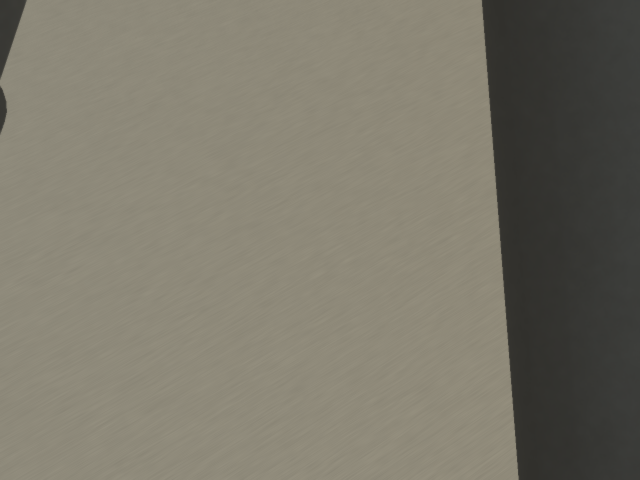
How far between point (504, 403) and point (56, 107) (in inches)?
22.54

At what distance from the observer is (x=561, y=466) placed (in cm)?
69.6

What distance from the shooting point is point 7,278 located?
1.584 m

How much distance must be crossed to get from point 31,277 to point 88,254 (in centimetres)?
4.7

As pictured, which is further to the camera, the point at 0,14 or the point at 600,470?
the point at 0,14

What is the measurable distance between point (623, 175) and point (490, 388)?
773 millimetres

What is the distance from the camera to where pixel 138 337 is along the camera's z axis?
150.0 cm

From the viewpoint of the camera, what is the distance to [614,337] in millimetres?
674

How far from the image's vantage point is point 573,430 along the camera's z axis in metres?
0.688

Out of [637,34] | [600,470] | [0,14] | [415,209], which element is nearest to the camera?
[637,34]

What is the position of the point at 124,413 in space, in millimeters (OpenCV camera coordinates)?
(-108, 96, 1411)

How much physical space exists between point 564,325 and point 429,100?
46.40 inches

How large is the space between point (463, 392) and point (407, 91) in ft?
1.602

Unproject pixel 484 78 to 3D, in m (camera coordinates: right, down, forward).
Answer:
(0.122, -0.120, 1.890)

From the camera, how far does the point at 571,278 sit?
26.47 inches

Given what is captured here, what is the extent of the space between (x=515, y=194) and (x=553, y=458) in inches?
2.97

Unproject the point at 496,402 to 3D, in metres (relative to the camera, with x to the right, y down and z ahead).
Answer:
(0.098, 0.090, 1.409)

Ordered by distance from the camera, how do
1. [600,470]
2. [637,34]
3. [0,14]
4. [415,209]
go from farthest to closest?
[415,209] → [0,14] → [600,470] → [637,34]

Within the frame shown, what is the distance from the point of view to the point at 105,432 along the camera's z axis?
139.1 cm

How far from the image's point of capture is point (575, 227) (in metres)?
0.667

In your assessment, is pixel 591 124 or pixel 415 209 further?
pixel 415 209

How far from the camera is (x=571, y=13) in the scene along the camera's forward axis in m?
0.646
